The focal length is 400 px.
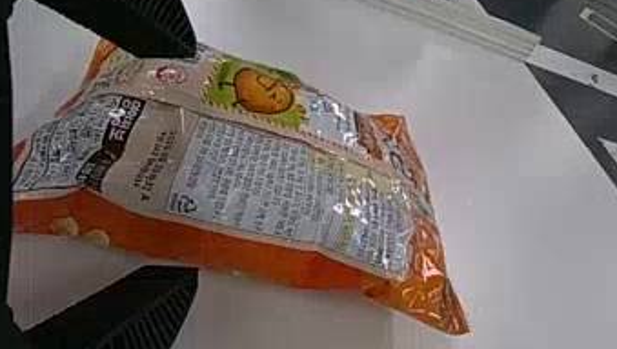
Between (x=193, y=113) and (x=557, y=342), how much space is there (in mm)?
263

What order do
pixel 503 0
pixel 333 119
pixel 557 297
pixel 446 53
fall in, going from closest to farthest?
pixel 333 119, pixel 557 297, pixel 446 53, pixel 503 0

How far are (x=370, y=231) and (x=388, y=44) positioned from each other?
1.154 ft

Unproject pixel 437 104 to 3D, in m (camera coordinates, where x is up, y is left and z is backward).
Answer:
(0.076, -0.140, -0.414)

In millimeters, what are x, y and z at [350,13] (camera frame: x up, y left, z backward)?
(213, -56, -511)

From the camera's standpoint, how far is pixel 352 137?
9.30 inches

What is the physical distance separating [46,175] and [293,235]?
0.11 meters

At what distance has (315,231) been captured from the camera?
188 mm

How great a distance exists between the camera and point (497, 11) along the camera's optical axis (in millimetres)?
3681

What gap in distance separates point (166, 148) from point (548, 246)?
11.65 inches

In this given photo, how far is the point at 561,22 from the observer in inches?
167.73

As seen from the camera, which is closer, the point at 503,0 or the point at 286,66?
the point at 286,66

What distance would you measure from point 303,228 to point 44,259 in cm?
11.8

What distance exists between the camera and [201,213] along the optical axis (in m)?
0.18

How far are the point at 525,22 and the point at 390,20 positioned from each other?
4.03m

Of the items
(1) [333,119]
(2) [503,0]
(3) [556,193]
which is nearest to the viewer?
(1) [333,119]

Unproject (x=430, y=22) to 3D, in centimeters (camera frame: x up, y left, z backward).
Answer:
(22.8, -18.3, -57.0)

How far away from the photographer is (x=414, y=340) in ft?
0.72

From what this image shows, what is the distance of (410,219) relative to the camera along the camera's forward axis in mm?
213

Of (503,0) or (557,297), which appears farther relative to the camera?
(503,0)

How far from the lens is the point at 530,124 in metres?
0.45

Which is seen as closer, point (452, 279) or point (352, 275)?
point (352, 275)

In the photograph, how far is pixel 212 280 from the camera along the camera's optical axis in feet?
0.69
